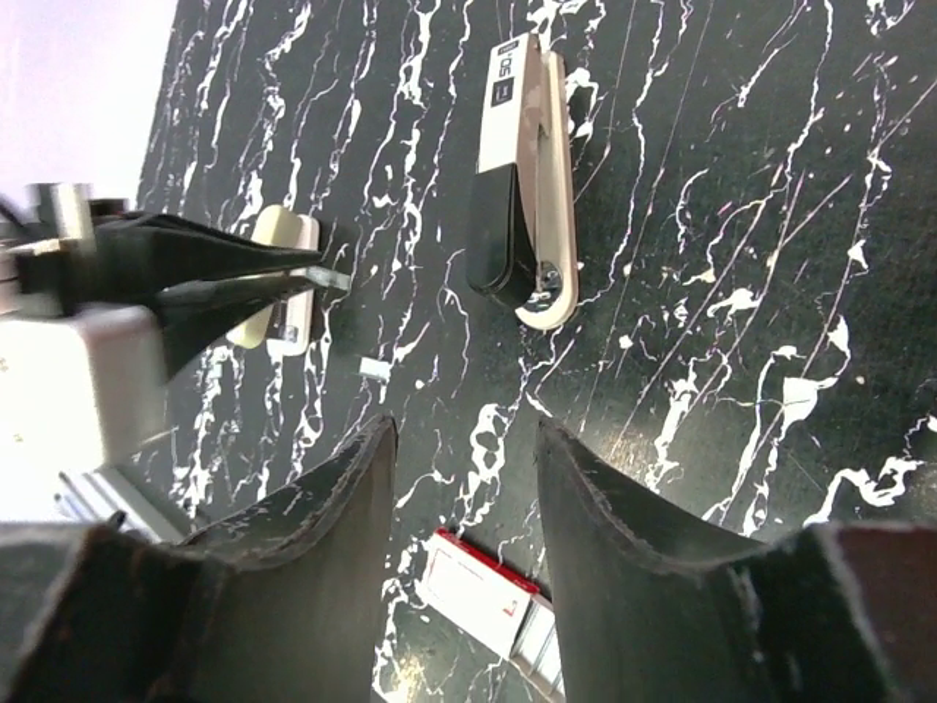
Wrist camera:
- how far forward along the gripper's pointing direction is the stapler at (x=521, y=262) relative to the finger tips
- Roughly 123 millimeters ahead of the tips.
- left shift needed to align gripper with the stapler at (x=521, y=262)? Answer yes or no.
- No.
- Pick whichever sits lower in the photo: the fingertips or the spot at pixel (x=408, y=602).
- The spot at pixel (x=408, y=602) is lower in the photo.
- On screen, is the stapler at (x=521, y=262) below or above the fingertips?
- In the frame, the stapler at (x=521, y=262) is above the fingertips.
